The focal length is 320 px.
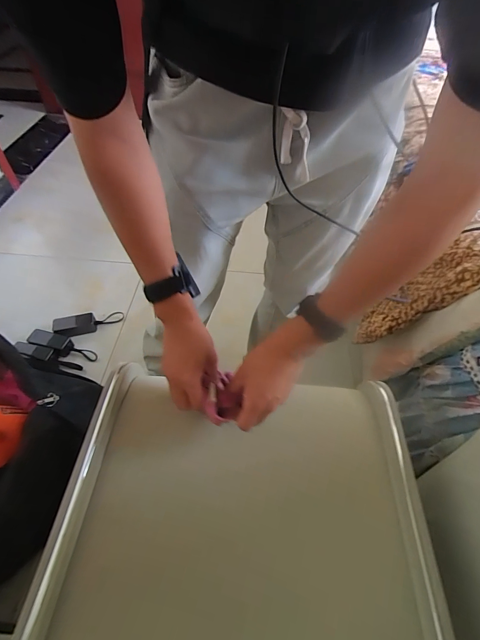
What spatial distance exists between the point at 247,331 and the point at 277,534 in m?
0.674

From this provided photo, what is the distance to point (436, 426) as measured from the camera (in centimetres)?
58.3

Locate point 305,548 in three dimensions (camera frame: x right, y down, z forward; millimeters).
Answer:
(109, 379, 533)

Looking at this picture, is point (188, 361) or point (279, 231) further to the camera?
point (279, 231)

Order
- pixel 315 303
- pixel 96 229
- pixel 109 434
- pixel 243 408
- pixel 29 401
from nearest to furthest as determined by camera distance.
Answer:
pixel 315 303
pixel 243 408
pixel 109 434
pixel 29 401
pixel 96 229

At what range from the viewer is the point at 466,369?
0.543m

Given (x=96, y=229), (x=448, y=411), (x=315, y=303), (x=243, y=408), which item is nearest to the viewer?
(x=315, y=303)

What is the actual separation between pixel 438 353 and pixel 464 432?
14.3 centimetres

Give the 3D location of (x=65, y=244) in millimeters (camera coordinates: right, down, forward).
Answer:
(-872, -377, 1610)

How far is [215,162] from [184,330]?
23.2 centimetres

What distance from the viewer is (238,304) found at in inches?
44.90

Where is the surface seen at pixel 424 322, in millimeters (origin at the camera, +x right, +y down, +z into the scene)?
(353, 5, 614)

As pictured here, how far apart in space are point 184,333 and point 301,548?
1.381 ft

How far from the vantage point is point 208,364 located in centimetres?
42.2

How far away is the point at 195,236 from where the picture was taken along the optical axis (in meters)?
0.496

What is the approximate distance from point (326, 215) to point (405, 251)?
0.238 m

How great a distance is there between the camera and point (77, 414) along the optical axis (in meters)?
0.776

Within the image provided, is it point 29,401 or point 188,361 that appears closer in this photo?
point 188,361

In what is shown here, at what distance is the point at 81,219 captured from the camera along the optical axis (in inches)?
66.21

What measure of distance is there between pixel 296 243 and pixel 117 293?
82.3 centimetres

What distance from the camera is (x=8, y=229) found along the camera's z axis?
1.405m

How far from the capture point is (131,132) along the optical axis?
341 mm

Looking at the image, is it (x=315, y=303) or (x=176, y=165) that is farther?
(x=176, y=165)
